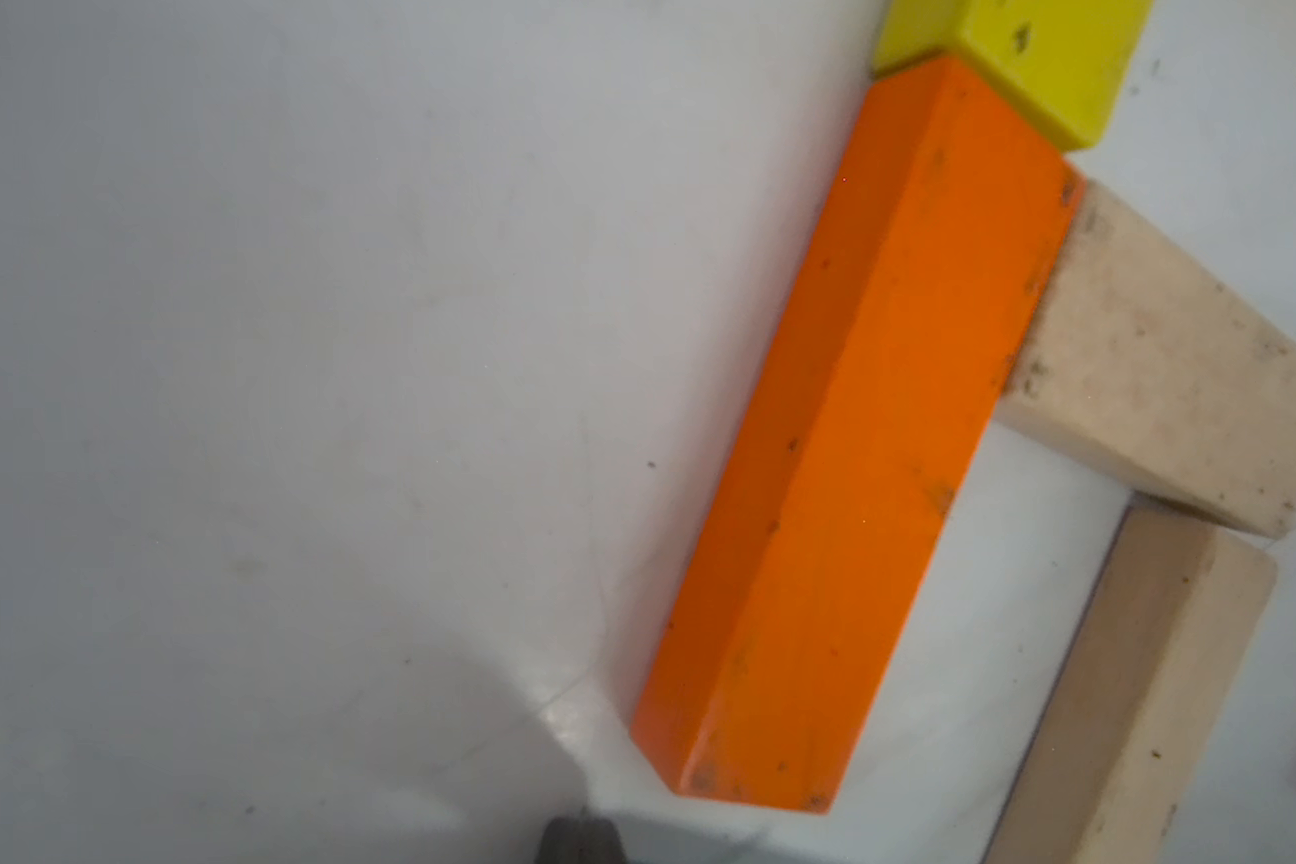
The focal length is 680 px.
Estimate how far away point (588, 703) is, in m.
0.092
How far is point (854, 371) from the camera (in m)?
0.079
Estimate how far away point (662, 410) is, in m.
0.086
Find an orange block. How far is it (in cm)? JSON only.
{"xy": [952, 198], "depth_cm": 7.9}
